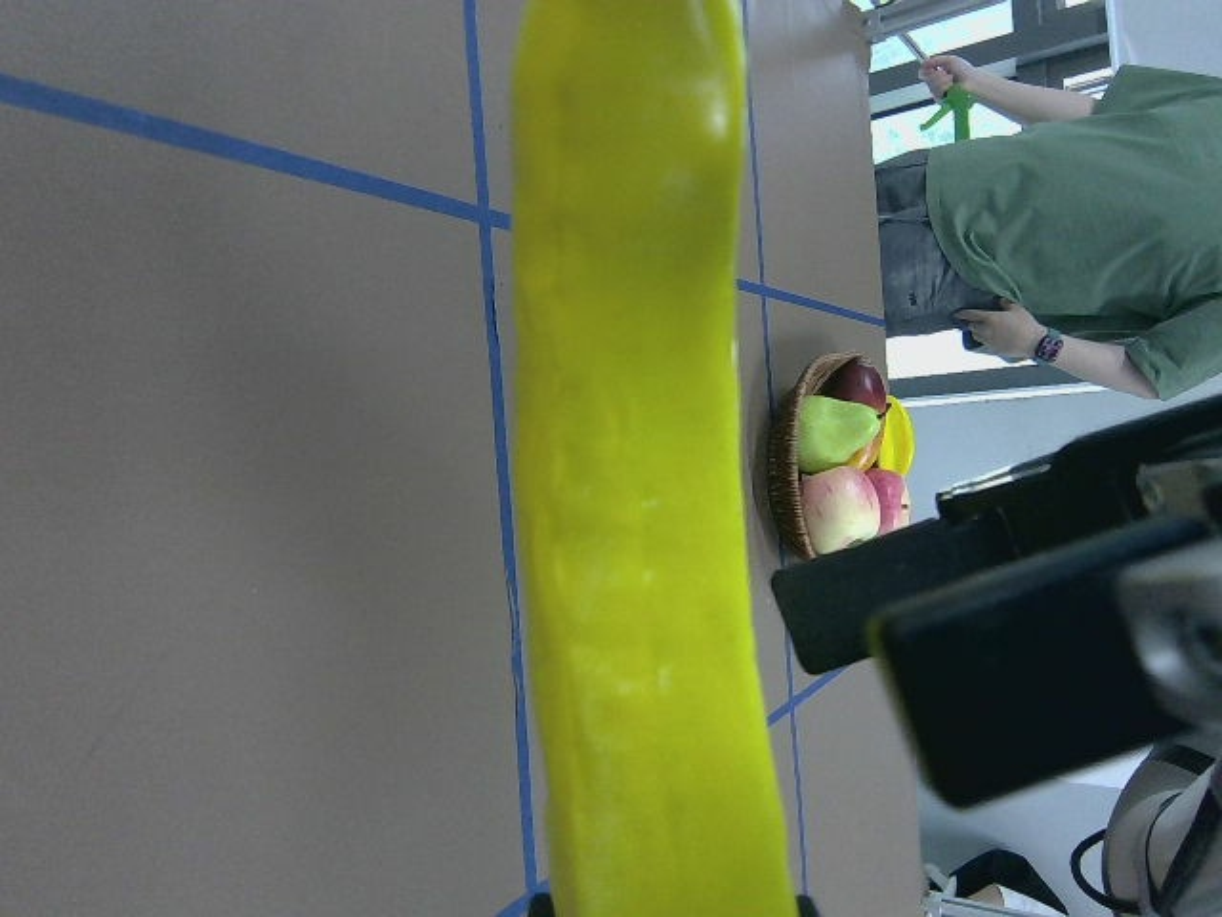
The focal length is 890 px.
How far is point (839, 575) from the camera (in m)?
0.21
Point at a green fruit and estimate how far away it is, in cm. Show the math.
Location: (833, 428)
Edges: (839, 400), (839, 465)
Size in the image = 465 - 400 = 65 px
Actual size: about 6.0 cm
Depth = focal length * actual size / size in the image = 890 * 6.0 / 65 = 82.2 cm
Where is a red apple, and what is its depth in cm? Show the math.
Location: (842, 514)
Edges: (804, 518), (877, 496)
Size in the image = sqrt((877 - 804)^2 + (518 - 496)^2) = 76 px
Actual size: about 7.0 cm
Depth = focal length * actual size / size in the image = 890 * 7.0 / 76 = 82.0 cm
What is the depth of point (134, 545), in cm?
33.6
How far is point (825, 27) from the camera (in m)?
1.03
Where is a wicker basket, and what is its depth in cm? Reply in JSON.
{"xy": [783, 438], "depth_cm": 81.8}
